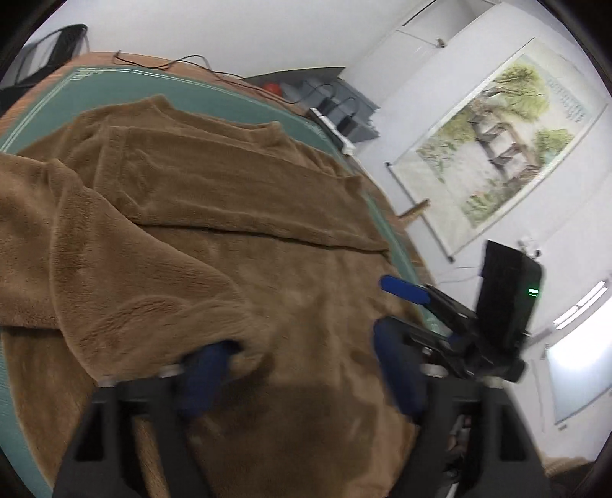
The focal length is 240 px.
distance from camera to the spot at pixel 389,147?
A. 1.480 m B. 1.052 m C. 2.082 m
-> A.
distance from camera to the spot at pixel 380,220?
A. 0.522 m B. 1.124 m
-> A.
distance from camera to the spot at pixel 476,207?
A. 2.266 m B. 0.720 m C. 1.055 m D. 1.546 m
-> C.
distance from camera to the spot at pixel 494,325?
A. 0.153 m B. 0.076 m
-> A.
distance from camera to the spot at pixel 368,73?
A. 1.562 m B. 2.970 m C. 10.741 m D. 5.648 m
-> A.
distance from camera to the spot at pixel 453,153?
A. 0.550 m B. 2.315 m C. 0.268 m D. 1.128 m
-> D.
